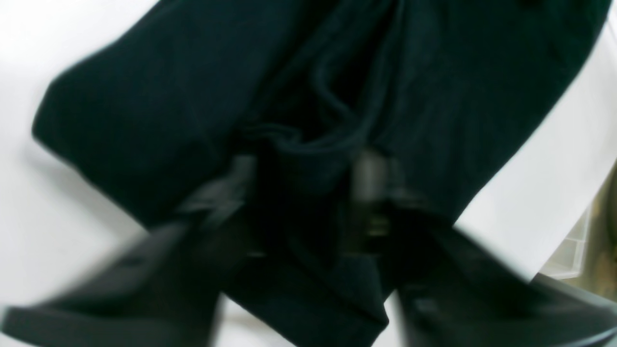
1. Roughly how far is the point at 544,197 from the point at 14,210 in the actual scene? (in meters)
0.344 metres
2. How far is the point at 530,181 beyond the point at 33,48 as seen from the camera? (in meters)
0.090 metres
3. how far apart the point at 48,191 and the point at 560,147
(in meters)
0.341 metres
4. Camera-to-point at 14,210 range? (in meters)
0.122 metres
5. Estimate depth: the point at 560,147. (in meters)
0.210 metres
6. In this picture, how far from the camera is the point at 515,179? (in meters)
0.204 metres
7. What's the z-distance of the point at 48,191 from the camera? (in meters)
0.125 metres
